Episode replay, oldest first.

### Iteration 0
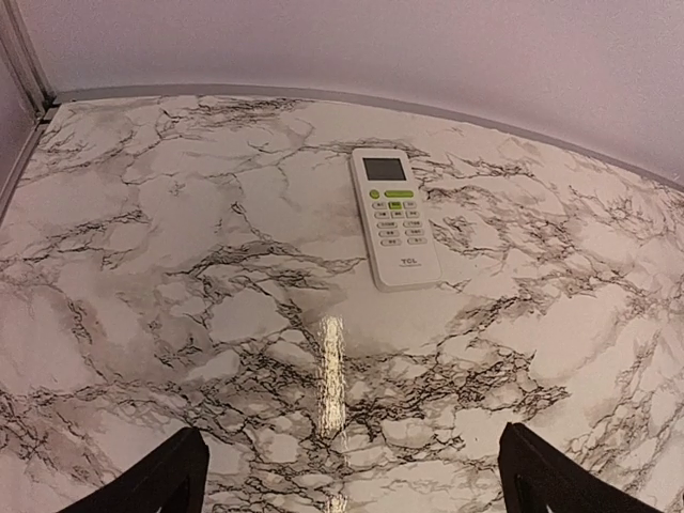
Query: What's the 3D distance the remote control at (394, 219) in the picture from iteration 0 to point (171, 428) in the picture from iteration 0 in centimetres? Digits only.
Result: 23.8

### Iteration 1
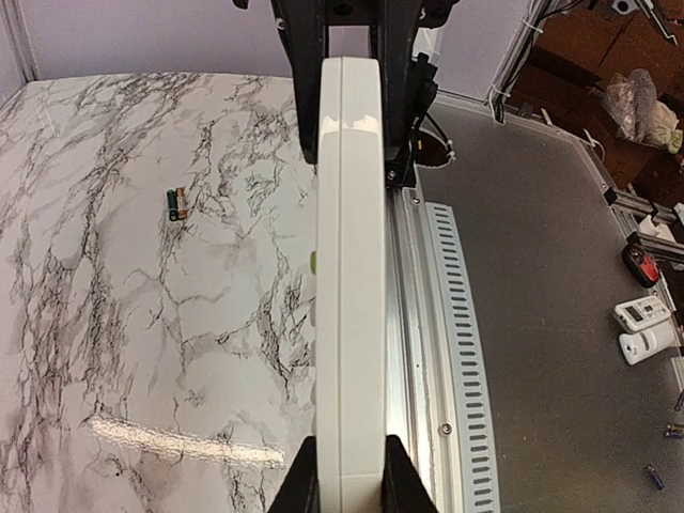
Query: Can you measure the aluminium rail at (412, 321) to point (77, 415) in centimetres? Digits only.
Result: 33.5
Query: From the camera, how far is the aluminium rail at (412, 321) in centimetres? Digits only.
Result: 35.7
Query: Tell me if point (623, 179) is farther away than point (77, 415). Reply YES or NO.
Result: YES
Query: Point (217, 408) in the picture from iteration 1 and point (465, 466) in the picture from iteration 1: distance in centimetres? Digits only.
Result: 22.5

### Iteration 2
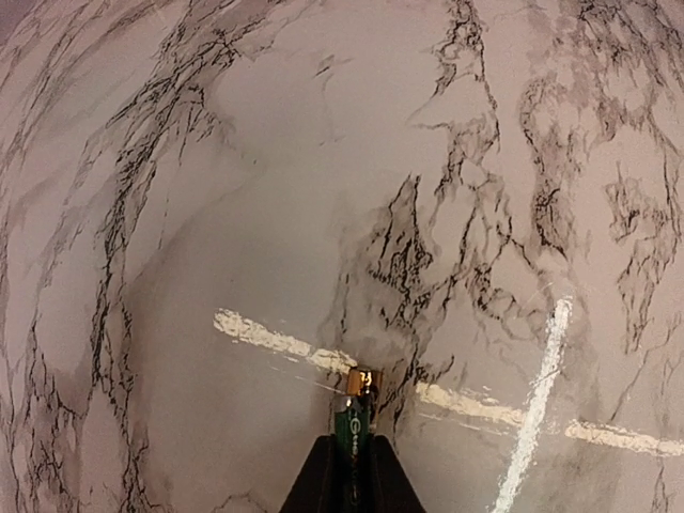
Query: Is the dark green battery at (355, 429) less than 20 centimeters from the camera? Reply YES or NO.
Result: YES
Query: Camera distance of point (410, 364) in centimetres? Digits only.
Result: 10.7

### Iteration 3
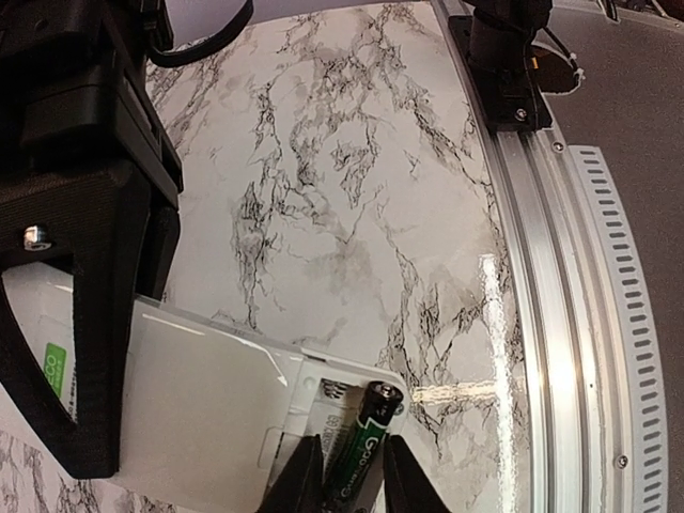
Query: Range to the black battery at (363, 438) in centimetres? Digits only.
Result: 8.7
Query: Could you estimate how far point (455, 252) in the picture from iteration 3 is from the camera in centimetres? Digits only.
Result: 26.9
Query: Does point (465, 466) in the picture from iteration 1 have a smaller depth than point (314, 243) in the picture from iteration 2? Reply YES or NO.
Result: NO

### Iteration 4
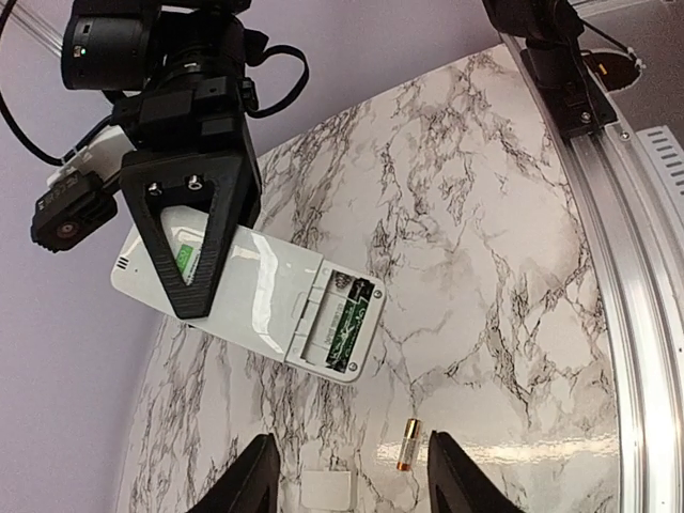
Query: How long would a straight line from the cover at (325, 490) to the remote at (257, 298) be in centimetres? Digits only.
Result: 21.6
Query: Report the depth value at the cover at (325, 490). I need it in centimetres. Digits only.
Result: 27.5
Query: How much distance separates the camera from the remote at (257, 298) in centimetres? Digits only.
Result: 16.2

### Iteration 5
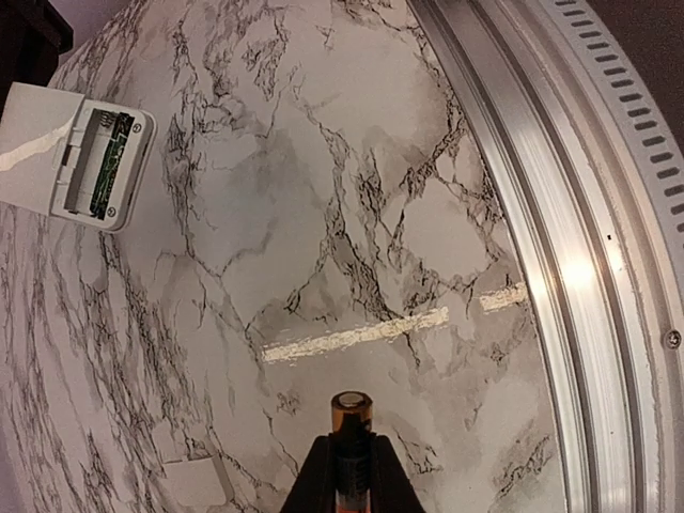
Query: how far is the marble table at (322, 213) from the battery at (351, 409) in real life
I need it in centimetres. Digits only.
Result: 14.5
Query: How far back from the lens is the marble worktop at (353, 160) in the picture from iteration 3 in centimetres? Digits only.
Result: 31.3
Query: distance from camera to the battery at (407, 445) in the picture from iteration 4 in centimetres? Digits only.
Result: 26.6
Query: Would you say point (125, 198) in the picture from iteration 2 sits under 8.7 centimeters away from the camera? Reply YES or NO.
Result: NO
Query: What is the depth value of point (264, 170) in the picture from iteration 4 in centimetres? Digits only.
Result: 69.1
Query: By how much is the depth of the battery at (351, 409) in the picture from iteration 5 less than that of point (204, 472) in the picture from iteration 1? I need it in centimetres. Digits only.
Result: 15.8
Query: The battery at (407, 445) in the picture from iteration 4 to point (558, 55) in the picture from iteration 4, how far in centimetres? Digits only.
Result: 41.0
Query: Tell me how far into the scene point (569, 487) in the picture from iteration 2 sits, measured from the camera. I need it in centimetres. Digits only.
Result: 8.9
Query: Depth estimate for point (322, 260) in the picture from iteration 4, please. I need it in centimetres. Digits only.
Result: 17.0
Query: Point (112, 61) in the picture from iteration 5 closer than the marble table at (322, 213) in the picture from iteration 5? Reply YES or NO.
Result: NO
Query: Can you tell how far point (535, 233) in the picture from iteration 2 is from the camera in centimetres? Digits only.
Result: 11.3
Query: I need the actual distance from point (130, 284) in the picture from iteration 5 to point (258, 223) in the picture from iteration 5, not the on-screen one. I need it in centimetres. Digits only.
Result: 13.2
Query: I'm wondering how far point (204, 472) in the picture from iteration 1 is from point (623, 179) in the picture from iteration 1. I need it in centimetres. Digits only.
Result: 241.4
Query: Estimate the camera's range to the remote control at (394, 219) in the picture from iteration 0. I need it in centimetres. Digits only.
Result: 30.1
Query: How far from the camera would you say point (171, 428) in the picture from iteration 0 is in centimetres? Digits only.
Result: 21.1
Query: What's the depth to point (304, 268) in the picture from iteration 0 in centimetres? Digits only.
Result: 28.2
